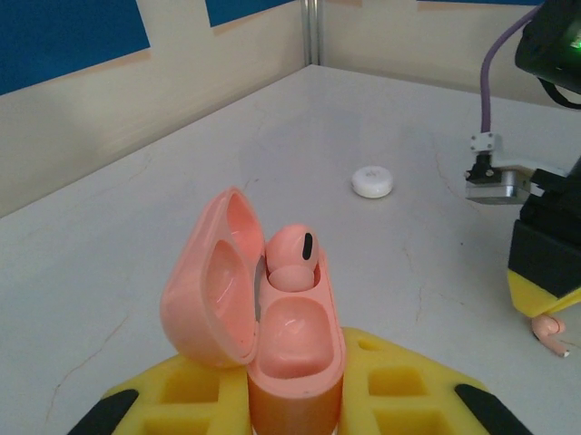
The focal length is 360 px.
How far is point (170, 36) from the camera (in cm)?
57.8
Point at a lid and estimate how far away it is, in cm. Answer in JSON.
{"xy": [206, 310], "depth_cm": 6.2}
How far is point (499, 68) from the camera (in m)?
0.625
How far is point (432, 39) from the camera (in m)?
0.672
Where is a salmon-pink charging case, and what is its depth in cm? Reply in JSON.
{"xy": [291, 352], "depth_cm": 7.5}
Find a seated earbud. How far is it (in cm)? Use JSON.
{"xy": [293, 248], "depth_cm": 9.8}
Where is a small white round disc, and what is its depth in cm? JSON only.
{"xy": [372, 181], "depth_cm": 41.6}
